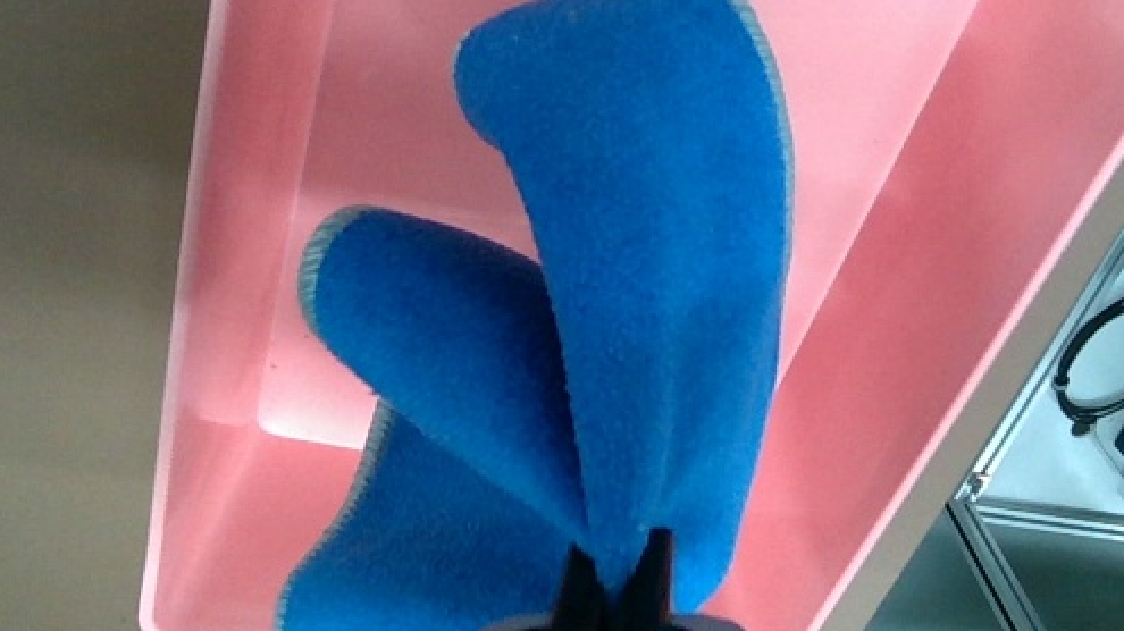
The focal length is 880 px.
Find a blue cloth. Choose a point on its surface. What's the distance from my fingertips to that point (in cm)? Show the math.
Where the fingertips would meet: at (624, 570), depth ≈ 16.4 cm
Blue cloth: at (582, 393), depth ≈ 15.1 cm
Forward = object depth − fingertip depth = 15.1 − 16.4 = -1.3 cm
Right of the fingertips ≈ -0.6 cm
Down from the fingertips ≈ -3.5 cm
Total distance = √(forward² + right² + down²) = √((-1.3)² + (-0.6)² + (-3.5)²) = 3.8 cm
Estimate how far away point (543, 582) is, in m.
0.177
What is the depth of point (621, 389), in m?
0.152
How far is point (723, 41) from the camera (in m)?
0.173
